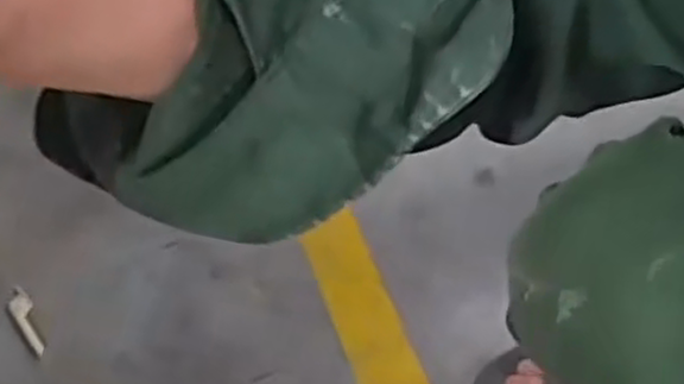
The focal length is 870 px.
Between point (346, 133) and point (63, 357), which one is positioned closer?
point (346, 133)

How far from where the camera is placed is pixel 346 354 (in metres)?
0.76

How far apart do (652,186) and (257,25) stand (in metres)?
0.15

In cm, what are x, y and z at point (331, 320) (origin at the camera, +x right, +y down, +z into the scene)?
(-0.9, 11.3, 76.9)

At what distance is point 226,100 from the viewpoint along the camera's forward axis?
25.4cm

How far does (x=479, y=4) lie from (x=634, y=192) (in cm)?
9.9

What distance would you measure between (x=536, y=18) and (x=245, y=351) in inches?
20.89

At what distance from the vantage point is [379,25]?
0.843 feet

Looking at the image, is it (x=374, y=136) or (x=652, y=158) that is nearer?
(x=374, y=136)

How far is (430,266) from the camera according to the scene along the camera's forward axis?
2.569 feet

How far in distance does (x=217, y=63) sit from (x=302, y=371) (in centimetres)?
54.4

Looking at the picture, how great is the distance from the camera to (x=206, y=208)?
28.2cm

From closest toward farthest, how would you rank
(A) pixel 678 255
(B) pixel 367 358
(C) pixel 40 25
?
(C) pixel 40 25, (A) pixel 678 255, (B) pixel 367 358

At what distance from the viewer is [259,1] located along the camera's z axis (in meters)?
0.25

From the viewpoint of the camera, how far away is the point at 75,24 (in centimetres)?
22.5

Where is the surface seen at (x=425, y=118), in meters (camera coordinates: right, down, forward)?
(0.027, -0.024, 0.284)

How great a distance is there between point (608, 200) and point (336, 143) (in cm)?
10.8

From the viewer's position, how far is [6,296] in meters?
0.83

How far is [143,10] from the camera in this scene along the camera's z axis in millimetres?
234

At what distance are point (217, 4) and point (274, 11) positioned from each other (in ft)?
0.07

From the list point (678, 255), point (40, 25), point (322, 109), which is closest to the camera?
point (40, 25)

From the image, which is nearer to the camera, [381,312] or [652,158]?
[652,158]

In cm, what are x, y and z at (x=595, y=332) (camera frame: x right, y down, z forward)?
(8.8, 4.9, 30.5)
